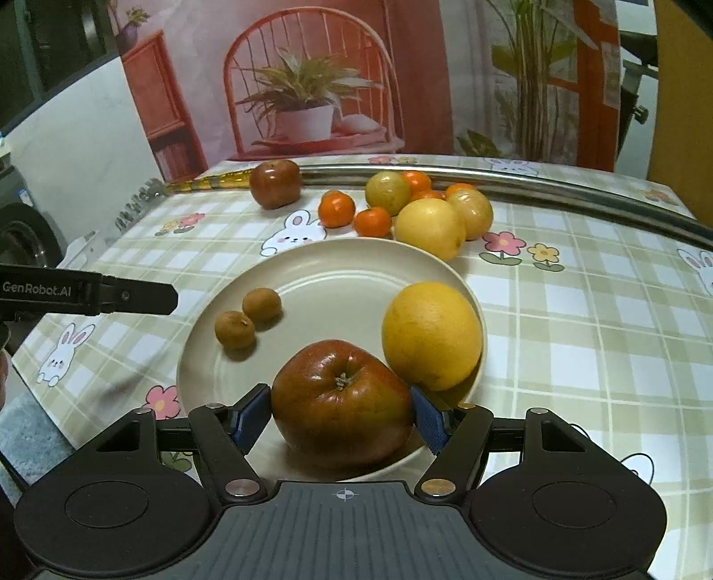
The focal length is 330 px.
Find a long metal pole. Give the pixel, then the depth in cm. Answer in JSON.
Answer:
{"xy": [490, 176], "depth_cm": 37.3}

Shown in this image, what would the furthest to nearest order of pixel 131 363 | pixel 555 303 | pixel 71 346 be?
pixel 71 346 → pixel 131 363 → pixel 555 303

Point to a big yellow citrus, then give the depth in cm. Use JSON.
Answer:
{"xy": [431, 335], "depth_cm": 16.4}

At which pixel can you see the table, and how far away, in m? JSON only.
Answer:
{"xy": [579, 335], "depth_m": 0.218}

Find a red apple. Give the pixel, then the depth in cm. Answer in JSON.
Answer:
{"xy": [342, 404], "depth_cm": 12.0}

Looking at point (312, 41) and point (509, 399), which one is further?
point (312, 41)

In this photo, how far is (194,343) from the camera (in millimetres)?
252

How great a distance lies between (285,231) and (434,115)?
1.786 ft

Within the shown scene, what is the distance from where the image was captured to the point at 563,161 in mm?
628

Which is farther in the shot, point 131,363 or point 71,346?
point 71,346

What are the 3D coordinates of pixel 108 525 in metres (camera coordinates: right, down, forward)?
(-0.041, 0.037, 0.038)

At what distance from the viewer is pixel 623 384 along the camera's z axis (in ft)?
0.59

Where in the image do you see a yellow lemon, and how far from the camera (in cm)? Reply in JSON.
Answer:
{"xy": [430, 228], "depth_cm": 27.1}

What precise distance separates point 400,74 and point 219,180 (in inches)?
18.87

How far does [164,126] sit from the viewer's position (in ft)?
2.72

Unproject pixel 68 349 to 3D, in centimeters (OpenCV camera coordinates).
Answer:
(-35.9, 4.7, 32.0)

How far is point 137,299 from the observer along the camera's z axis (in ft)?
0.69

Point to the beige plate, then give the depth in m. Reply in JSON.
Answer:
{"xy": [312, 268], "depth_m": 0.308}

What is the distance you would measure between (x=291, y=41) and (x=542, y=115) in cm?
62.2

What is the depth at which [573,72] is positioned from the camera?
0.47 metres

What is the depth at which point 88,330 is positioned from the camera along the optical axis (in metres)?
0.34

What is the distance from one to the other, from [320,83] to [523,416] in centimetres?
82.1

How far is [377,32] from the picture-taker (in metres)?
0.56
